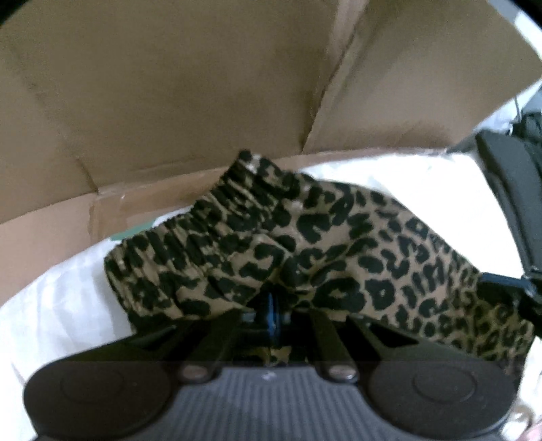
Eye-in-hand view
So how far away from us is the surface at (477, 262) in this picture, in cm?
~16.8 cm
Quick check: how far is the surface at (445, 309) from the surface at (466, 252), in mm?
~61 mm
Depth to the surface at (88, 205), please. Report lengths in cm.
~17.2 cm
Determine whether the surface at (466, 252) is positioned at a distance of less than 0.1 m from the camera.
no
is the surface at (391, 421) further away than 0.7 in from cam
yes
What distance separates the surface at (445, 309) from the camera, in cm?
~14.9 cm
